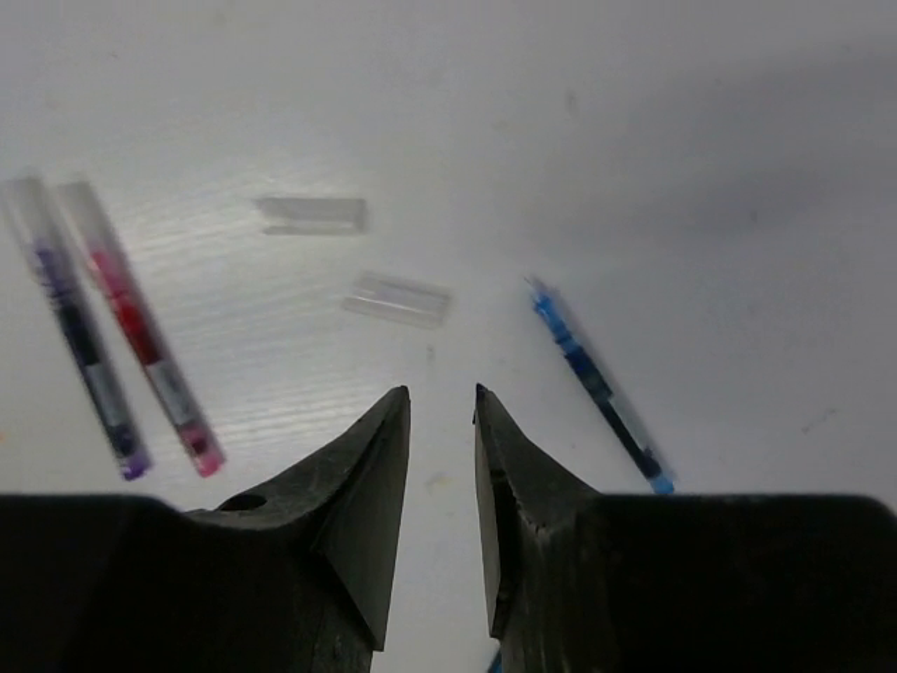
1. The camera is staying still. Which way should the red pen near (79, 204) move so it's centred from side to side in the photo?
right
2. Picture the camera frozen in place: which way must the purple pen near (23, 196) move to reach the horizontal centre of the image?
right
